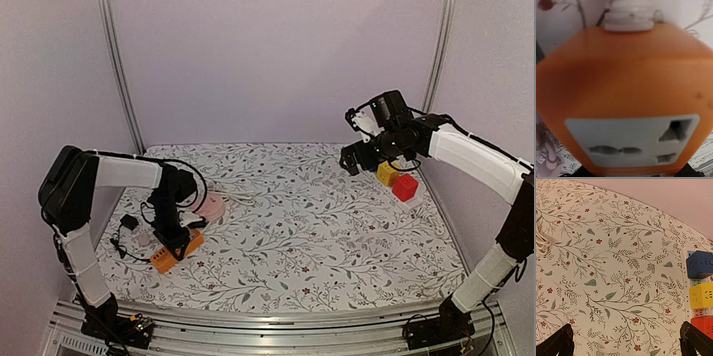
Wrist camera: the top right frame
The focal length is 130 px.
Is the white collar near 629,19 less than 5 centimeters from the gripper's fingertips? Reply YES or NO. NO
